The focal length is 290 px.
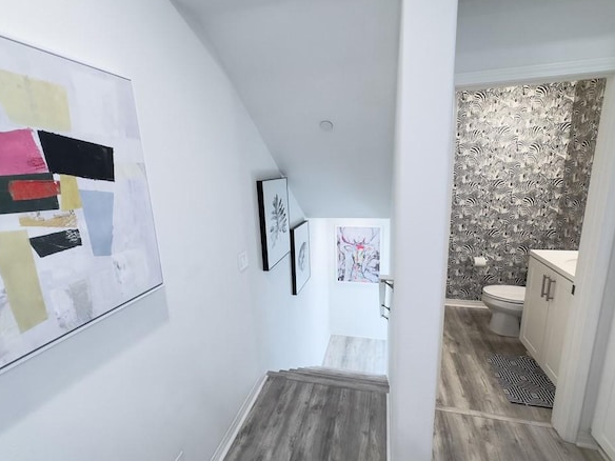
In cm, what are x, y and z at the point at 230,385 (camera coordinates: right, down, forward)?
(-47, 95, 181)

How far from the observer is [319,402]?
6.84ft

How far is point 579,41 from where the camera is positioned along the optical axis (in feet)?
4.20

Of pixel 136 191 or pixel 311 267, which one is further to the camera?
pixel 311 267

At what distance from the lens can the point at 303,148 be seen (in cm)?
224

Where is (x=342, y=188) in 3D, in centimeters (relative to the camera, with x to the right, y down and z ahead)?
(33, -39, 268)

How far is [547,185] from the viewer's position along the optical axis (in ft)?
9.85

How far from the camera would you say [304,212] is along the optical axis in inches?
126

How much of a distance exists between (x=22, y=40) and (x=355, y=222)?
4013 millimetres

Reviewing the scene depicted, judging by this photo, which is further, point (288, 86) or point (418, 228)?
point (288, 86)

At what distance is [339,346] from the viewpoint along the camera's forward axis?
492 centimetres

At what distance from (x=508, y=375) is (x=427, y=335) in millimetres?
1746

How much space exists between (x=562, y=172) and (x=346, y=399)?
3.11m

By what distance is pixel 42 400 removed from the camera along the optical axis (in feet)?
2.73

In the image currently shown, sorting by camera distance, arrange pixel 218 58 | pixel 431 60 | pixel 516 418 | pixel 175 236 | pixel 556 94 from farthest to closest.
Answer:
pixel 556 94
pixel 516 418
pixel 218 58
pixel 175 236
pixel 431 60

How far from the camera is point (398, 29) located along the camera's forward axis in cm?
134

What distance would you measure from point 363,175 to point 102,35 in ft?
6.15

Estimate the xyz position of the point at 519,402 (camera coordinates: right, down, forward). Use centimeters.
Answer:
(147, 119, 200)

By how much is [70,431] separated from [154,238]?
64 cm

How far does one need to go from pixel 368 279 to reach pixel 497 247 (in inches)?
75.8

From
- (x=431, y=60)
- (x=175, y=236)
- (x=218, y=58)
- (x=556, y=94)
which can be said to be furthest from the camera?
(x=556, y=94)

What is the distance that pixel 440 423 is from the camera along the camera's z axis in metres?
1.85
